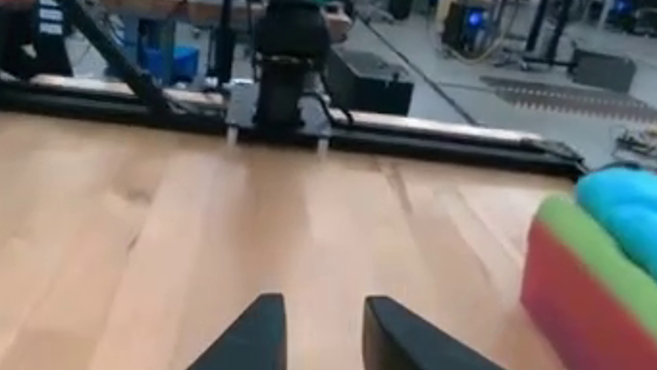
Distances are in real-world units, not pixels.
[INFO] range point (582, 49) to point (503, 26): 25.4 inches
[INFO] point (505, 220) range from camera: 25.8 inches
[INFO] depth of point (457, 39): 215.7 inches
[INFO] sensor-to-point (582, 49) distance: 210.6 inches
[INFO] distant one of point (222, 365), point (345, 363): point (345, 363)
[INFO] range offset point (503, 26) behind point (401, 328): 213.3 inches
